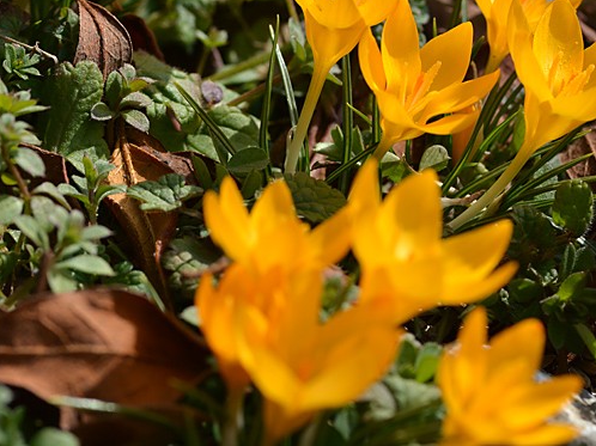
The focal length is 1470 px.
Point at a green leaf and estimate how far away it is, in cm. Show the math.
Position in the image: (73, 109)
Opposite edges: (67, 154), (80, 61)
Apparent size = √((80 − 67)² + (154 − 61)²) = 94 px
True size ≈ 3.3 cm
Depth = focal length × true size / apparent size = 1470 × 3.3 / 94 = 51.6 cm
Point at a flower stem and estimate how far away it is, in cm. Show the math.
Position in the image: (303, 122)
Opposite edges: (286, 172), (320, 74)
Apparent size = √((320 − 286)² + (172 − 74)²) = 104 px
True size ≈ 3.5 cm
Depth = focal length × true size / apparent size = 1470 × 3.5 / 104 = 49.5 cm
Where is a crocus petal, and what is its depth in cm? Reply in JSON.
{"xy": [559, 41], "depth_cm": 49.5}
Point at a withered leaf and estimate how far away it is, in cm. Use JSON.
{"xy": [86, 347], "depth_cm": 42.0}
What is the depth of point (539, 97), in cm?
47.0
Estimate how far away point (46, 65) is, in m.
0.53
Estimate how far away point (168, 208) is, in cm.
47.7
